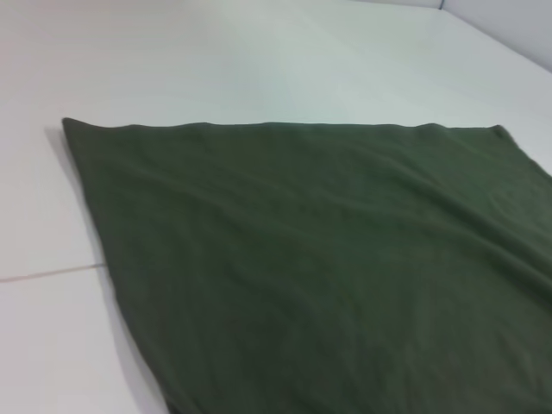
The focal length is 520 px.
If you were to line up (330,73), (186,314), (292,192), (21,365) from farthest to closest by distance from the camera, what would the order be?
(330,73), (292,192), (186,314), (21,365)

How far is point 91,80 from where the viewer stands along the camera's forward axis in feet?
1.804

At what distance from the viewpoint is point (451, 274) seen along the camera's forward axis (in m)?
0.427

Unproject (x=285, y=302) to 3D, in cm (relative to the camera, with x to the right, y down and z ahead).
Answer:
(1.0, 6.4, 36.3)

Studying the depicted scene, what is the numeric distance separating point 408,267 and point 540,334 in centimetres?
10.5

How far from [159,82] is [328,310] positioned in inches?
13.53

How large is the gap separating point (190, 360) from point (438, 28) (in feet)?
2.963

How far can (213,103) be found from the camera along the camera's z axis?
0.571m

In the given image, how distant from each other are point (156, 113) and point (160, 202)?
14.4cm

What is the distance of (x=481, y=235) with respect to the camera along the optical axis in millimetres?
476

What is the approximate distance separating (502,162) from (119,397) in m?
0.503

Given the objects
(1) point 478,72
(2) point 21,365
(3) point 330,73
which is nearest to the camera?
(2) point 21,365

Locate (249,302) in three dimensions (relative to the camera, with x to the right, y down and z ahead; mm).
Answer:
(-14, 62, 356)

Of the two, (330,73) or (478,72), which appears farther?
(478,72)

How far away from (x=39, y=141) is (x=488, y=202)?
0.425 meters

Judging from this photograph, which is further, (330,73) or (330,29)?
(330,29)

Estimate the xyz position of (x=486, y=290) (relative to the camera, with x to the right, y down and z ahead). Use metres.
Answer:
(0.172, 0.064, 0.422)

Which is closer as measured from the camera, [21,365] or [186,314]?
[21,365]

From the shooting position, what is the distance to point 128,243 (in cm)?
37.5

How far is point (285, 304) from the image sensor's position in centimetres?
36.1

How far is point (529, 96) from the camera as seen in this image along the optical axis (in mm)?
820

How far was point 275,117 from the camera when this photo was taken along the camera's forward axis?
577 mm

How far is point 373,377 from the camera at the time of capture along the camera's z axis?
12.85 inches
